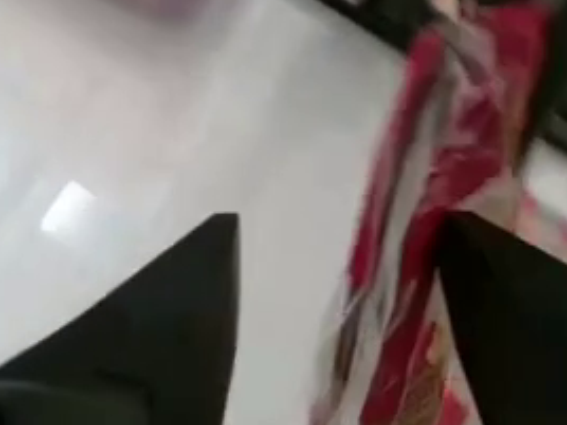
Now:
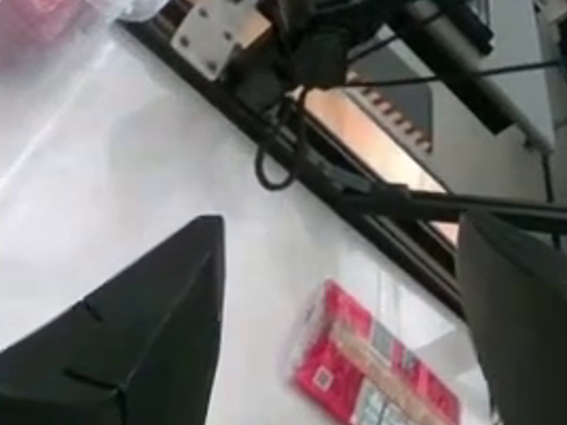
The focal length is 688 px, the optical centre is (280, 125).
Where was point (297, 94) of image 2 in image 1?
out of view
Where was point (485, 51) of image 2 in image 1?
out of view
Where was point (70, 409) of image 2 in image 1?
on the gripper
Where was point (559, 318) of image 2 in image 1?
on the gripper
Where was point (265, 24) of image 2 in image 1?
out of view
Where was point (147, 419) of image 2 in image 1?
on the gripper
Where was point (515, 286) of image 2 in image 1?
on the gripper
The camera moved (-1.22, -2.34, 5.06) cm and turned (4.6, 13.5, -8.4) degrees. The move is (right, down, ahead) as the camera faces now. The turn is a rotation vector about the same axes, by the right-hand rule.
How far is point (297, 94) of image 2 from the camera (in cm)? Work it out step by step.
Match in image 1: out of view, so can't triangulate
Estimated depth ≈ 62.0 cm
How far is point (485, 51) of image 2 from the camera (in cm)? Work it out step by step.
Match in image 1: out of view, so can't triangulate
Estimated depth ≈ 95.1 cm
